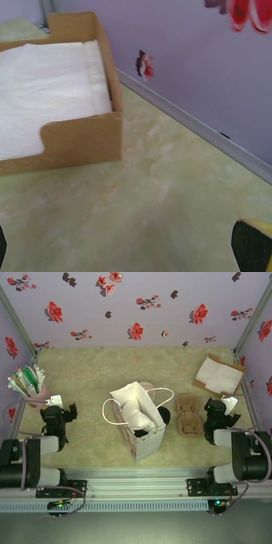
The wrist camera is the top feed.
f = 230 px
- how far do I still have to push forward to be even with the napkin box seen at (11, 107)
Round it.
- 6 inches
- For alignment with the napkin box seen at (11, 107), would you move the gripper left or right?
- left
